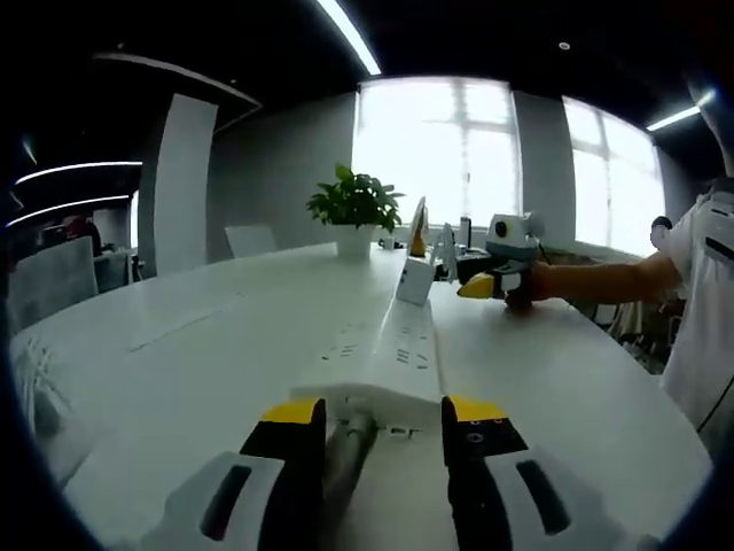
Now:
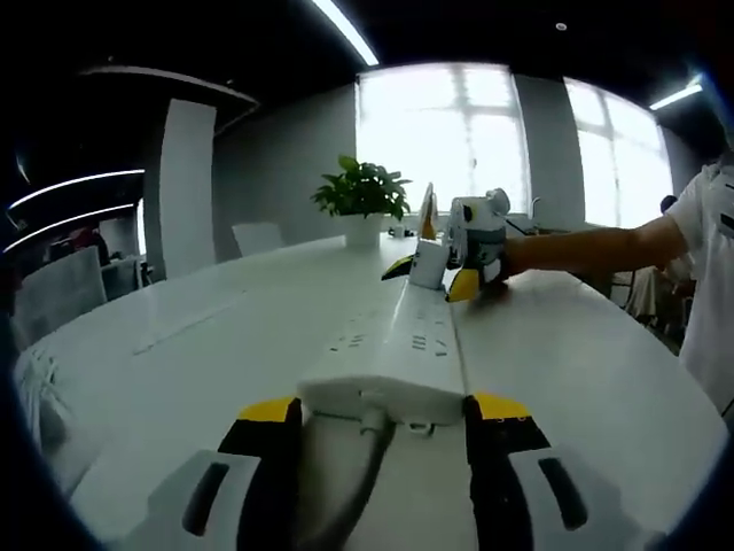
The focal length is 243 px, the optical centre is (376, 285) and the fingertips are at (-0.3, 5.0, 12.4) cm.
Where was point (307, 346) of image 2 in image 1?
[299, 353]
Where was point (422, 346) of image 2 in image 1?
[405, 359]
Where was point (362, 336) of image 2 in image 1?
[352, 347]
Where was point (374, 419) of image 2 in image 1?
[359, 423]
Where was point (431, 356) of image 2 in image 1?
[413, 369]
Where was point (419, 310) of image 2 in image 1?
[404, 325]
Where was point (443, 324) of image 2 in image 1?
[426, 339]
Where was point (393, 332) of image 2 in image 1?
[381, 344]
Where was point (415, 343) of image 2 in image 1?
[400, 356]
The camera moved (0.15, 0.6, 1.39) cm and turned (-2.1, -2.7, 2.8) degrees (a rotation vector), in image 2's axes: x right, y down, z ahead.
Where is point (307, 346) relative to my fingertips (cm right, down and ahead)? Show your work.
Match in image 1: (299, 353)
Lens distortion: small
Corrected for the turn = (299, 353) rotated by (2.1, 2.7, -2.8) degrees = (315, 346)
Disparity in x = 315 - 307 = 8 px, too small to triangulate
Estimated depth: about 20.5 cm
Right of the camera: about -6.0 cm
Down from the camera: about 5.4 cm
From the fingertips = (right, down, depth) - fingertips = (-6.0, 5.4, 20.5) - (-0.3, 5.0, 12.4) = (-5.7, 0.4, 8.1) cm
Between the fingers? no
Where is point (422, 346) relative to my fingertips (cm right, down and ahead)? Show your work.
Match in image 1: (405, 359)
Lens distortion: small
Corrected for the turn = (405, 359) rotated by (2.1, 2.7, -2.8) degrees = (420, 348)
Disparity in x = 420 - 422 = -2 px, too small to triangulate
Estimated depth: about 13.9 cm
Right of the camera: about 2.8 cm
Down from the camera: about 3.6 cm
From the fingertips = (right, down, depth) - fingertips = (2.8, 3.6, 13.9) - (-0.3, 5.0, 12.4) = (3.1, -1.4, 1.5) cm
Between the fingers? maybe
